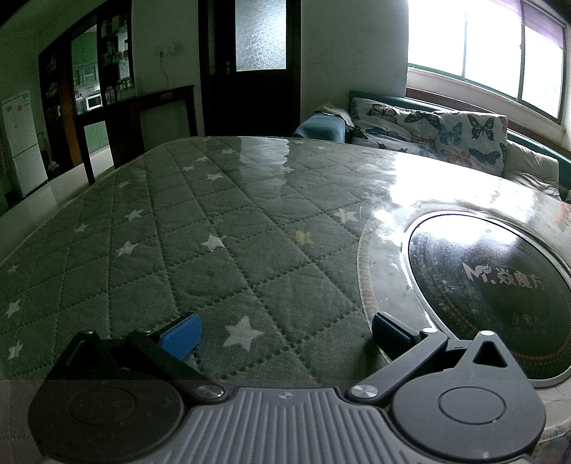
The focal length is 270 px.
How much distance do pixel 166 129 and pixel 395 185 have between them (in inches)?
95.16

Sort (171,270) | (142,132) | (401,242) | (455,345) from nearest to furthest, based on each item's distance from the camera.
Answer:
(455,345)
(171,270)
(401,242)
(142,132)

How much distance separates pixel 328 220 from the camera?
249 mm

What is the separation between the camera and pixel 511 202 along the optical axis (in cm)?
31.5

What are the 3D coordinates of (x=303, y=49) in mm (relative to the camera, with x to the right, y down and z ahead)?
(116, -1424, 1484)

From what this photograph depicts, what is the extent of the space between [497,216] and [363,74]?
1.713 meters

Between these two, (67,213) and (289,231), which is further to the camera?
(67,213)

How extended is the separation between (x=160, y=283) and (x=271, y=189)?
17.1 cm

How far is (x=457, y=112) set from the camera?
1266 mm

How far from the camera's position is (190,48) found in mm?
1610

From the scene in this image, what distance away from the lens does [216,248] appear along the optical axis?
8.38 inches

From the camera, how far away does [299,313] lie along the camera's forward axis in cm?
16.3

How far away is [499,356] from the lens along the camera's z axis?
65mm

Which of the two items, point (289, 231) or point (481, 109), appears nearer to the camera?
point (289, 231)

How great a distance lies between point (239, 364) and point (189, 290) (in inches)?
2.73

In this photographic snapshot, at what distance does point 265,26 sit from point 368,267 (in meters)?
2.443

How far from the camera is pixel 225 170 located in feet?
1.159

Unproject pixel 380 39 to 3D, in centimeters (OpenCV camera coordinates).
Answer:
(64.3, -144.2, 129.8)

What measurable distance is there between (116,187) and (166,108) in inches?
86.45

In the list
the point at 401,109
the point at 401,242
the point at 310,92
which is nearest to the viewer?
the point at 401,242

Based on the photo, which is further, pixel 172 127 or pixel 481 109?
pixel 172 127

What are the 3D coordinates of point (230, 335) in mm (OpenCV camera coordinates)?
(-33, 51, 148)

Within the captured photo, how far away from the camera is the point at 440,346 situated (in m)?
0.079
